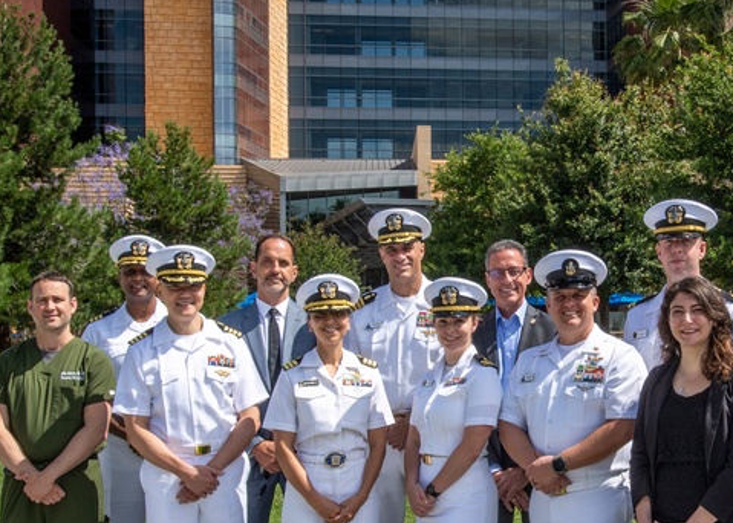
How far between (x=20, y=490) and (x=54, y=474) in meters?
0.26

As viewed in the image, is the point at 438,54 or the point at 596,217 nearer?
the point at 596,217

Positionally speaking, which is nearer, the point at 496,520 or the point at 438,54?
the point at 496,520

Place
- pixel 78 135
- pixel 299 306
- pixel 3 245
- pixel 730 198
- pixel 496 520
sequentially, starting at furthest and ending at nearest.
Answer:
pixel 78 135, pixel 3 245, pixel 730 198, pixel 299 306, pixel 496 520

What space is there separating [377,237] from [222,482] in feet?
5.76

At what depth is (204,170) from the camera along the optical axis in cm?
2887

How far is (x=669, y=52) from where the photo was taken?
1116 inches

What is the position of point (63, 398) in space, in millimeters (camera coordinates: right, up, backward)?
(-1535, -708, -5574)

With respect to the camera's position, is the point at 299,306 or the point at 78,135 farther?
the point at 78,135

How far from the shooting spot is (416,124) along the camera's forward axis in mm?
78348

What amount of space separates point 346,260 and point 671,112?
891 inches

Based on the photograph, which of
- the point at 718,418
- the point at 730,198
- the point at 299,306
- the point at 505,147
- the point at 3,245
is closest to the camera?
the point at 718,418

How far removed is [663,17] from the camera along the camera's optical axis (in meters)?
28.0

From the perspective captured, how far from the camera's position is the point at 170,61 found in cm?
7000

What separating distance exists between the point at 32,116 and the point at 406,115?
2178 inches

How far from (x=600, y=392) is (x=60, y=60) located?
2363 cm

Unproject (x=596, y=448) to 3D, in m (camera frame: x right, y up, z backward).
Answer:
(1.00, -0.81, -4.46)

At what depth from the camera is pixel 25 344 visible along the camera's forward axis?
5676mm

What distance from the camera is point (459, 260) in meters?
39.4

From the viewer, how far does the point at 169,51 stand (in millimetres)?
70118

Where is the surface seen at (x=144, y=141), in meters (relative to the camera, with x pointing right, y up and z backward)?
(-5.83, 3.16, -29.24)

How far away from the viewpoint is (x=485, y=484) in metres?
4.93

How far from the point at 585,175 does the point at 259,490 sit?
771 inches
